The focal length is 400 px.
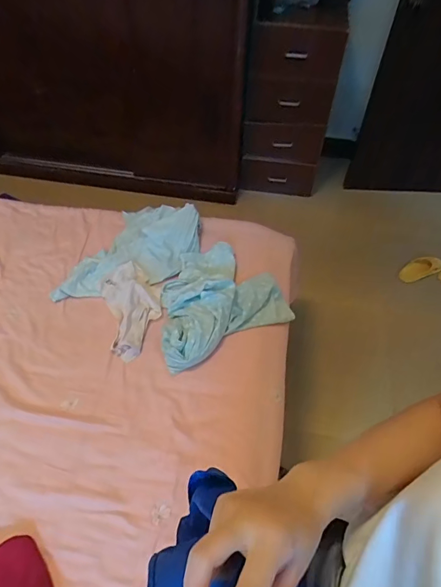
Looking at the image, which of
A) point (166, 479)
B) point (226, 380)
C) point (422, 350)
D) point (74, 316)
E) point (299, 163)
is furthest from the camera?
point (299, 163)

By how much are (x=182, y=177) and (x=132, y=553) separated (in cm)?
170.8

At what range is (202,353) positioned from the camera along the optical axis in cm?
93.5

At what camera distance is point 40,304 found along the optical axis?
3.489 feet

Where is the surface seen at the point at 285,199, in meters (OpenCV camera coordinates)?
(0.370, -0.535, 2.296)

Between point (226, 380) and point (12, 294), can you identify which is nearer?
point (226, 380)

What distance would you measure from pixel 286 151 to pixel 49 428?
161.7 cm

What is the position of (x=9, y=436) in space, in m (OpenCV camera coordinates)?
(-0.444, 0.302, 0.834)

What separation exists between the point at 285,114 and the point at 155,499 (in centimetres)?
149.3

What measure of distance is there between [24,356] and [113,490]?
40.9 centimetres

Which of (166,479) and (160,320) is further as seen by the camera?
(160,320)

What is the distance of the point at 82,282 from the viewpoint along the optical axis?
1092 mm

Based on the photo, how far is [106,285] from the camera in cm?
107.5

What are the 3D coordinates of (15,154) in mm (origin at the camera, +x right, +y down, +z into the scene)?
(-1050, -713, 2070)

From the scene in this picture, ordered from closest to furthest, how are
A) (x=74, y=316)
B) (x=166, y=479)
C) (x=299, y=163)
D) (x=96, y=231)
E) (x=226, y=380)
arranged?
(x=166, y=479) → (x=226, y=380) → (x=74, y=316) → (x=96, y=231) → (x=299, y=163)

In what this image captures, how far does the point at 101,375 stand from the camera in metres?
0.935

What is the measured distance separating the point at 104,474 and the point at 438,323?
160.0cm

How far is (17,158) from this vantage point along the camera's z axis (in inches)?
83.33

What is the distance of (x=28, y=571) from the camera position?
67.7 cm

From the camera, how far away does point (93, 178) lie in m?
2.116

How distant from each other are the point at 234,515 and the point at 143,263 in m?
0.959

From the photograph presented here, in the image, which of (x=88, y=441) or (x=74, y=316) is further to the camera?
(x=74, y=316)

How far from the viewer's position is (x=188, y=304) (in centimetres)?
100.1
